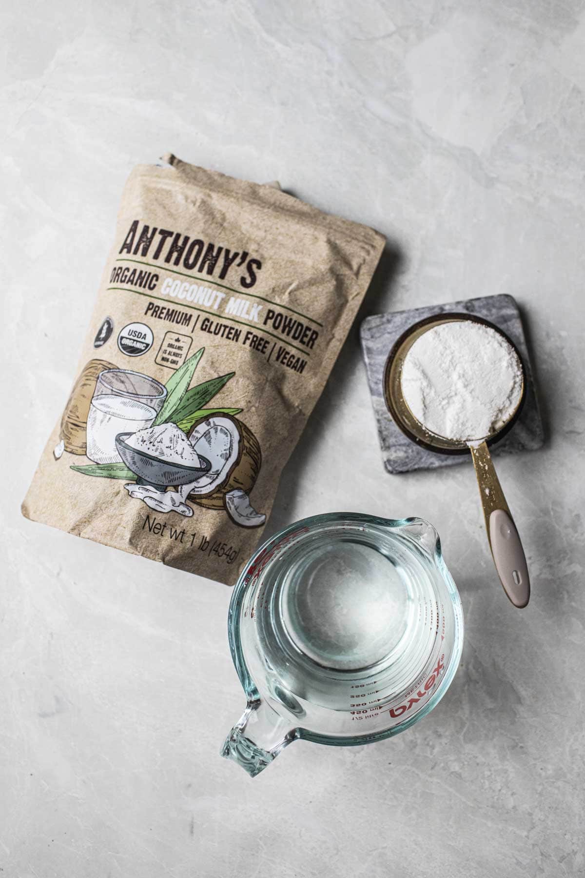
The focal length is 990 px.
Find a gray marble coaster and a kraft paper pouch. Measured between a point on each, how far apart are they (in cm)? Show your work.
Gray marble coaster: at (375, 365), depth: about 62.2 cm
Kraft paper pouch: at (201, 366), depth: about 58.6 cm
Offset in the image plane: about 10.7 cm
Depth offset = 62.2 - 58.6 = 3.6 cm
Total distance = sqrt(offset in the image plane^2 + depth offset^2) = sqrt(10.7^2 + 3.6^2) = 11.3 cm
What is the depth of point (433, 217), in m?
0.644
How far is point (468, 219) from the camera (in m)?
0.644
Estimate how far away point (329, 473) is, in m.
0.638
